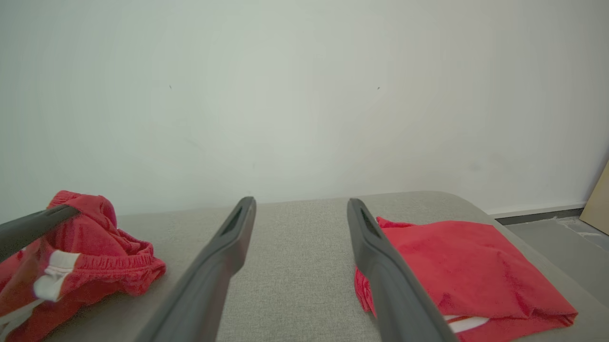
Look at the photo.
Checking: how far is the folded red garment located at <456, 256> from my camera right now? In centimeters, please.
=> 26 cm.
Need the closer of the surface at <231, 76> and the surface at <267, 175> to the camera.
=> The surface at <231, 76>.
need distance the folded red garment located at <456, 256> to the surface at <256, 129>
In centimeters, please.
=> 55 cm.
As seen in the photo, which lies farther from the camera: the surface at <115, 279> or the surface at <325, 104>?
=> The surface at <325, 104>.
